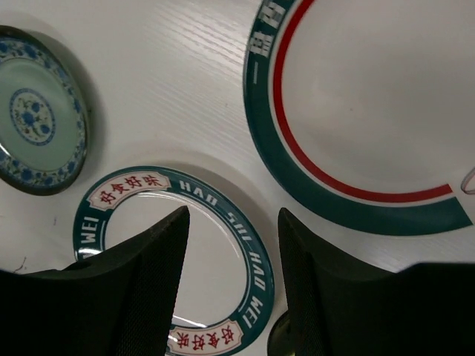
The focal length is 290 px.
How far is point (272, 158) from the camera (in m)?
0.203
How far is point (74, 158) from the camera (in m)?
0.269
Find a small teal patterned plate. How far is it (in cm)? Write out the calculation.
Pixel: (43, 113)
Edge pixels: (44, 46), (44, 194)
Size in pixels = 194 - 46 = 148 px
Actual size ≈ 13.7 cm
Depth = focal length × actual size / size in pixels = 290 × 13.7 / 148 = 26.8 cm
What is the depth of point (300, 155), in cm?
20.8
